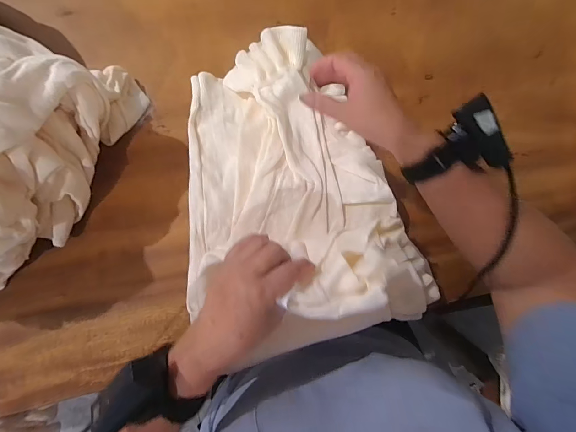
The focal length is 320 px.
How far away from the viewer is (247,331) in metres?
0.286

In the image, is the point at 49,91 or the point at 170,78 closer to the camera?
the point at 49,91

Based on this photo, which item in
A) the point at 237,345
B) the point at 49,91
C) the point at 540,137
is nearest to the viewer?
the point at 237,345

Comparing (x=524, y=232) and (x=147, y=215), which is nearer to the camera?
(x=524, y=232)

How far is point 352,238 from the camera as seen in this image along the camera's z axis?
354 mm

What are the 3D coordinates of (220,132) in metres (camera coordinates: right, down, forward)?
(-0.091, -0.112, 0.433)

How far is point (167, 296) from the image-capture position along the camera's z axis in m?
0.400

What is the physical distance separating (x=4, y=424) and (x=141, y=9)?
579 millimetres

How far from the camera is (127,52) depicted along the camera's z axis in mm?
478

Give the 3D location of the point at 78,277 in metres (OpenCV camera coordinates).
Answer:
(-0.254, 0.074, 0.392)

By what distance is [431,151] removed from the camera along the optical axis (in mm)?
313

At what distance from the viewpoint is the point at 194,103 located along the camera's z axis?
43.4 centimetres

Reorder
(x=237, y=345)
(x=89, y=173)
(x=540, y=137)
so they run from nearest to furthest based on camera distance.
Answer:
(x=237, y=345) < (x=89, y=173) < (x=540, y=137)

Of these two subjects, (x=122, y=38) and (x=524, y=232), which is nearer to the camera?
(x=524, y=232)

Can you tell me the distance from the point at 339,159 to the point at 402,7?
0.276m

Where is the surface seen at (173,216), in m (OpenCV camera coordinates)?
(-0.151, 0.000, 0.426)

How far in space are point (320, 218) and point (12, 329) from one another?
0.392 m

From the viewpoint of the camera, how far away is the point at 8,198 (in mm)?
335

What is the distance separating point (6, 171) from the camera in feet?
1.043

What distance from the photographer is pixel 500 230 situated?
314 millimetres

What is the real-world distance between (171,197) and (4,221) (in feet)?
0.563

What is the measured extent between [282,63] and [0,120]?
30.7cm

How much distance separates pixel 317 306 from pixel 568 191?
0.392m
